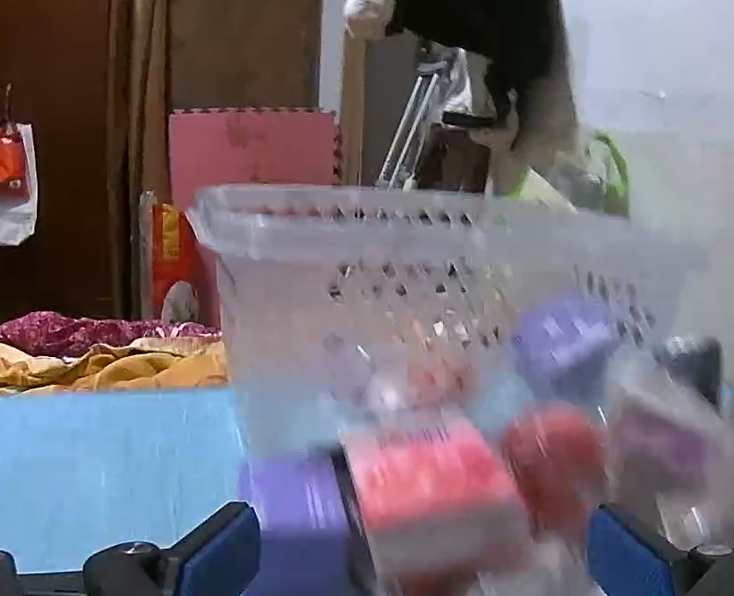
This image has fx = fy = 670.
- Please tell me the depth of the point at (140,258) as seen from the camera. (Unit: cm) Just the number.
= 252.2
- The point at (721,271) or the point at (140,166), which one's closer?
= point at (721,271)
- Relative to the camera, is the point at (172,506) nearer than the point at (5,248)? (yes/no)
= yes
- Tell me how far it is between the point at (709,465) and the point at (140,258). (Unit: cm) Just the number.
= 253.0
